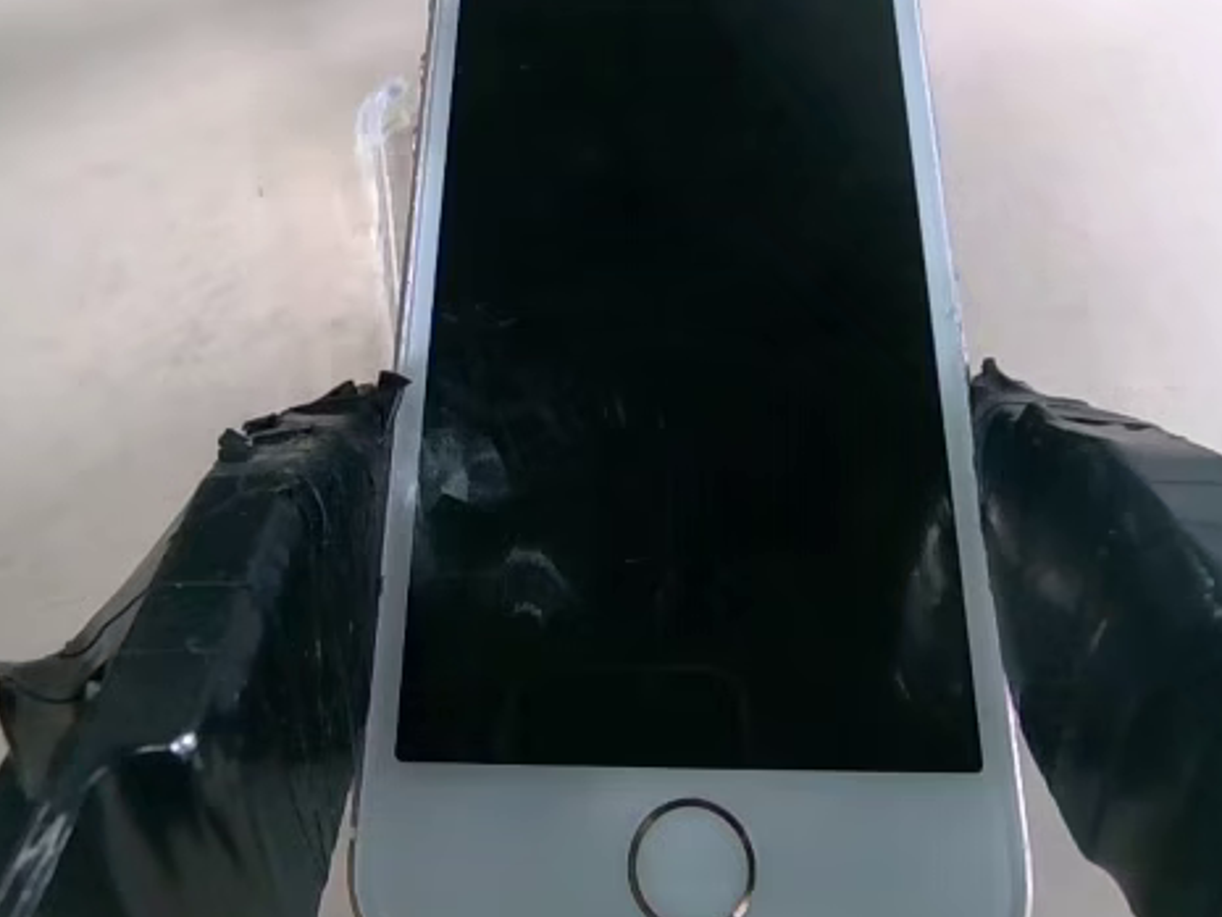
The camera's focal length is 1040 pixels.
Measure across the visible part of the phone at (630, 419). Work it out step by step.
Real size ≈ 5.3 cm
Edge pixels: (398, 419), (968, 419)
Size in pixels = 968 − 398 = 570 px
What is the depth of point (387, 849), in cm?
8.3
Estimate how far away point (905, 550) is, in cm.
9.2
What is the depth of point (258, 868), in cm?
6.3
